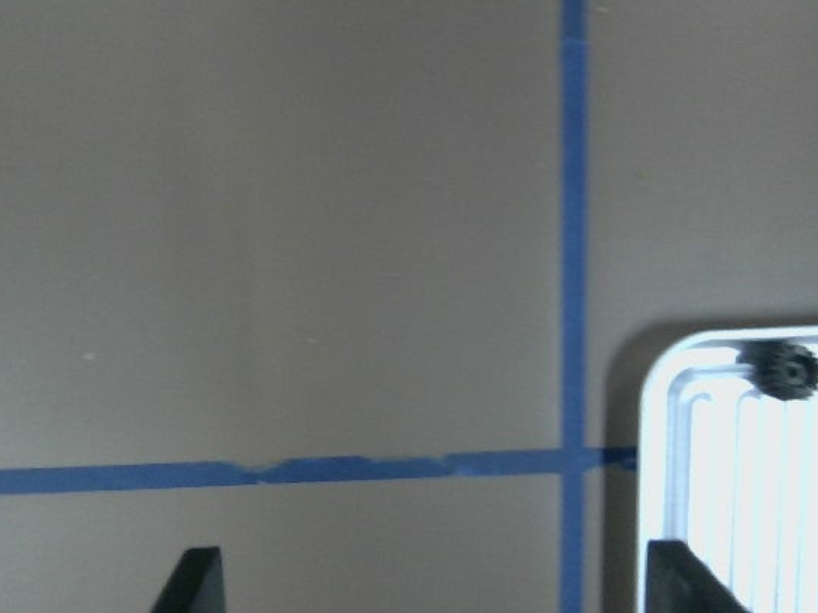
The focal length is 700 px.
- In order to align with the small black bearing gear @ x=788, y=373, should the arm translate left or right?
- Right.
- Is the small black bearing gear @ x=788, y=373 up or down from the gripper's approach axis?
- Up.
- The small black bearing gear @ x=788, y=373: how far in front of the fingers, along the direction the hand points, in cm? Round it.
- 11 cm.
